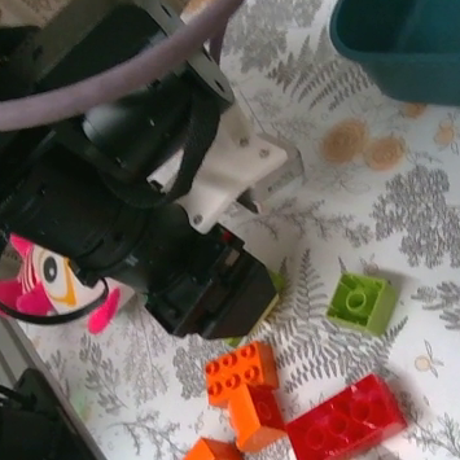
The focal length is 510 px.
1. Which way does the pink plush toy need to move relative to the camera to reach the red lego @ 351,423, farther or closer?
Closer
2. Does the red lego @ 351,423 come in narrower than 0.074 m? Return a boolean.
True
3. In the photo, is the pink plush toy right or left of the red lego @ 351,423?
Left
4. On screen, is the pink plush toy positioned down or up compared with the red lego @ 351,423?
Up
